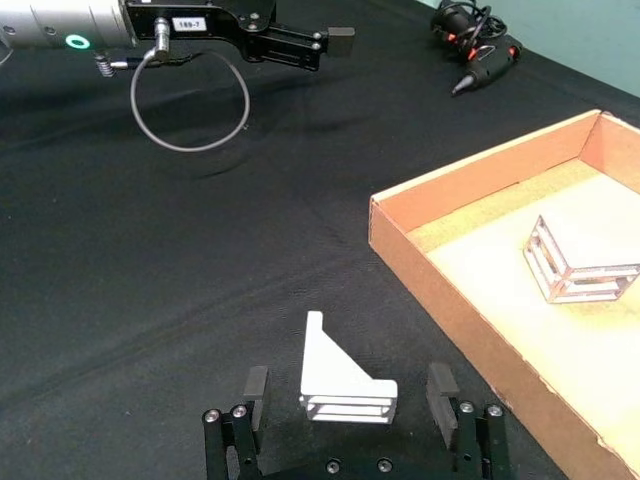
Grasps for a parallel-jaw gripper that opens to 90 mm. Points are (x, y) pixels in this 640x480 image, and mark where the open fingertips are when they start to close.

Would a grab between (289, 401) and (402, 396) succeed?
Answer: Yes

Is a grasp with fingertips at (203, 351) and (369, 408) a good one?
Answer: No

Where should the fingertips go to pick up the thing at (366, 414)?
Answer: [[320, 306], [364, 471]]

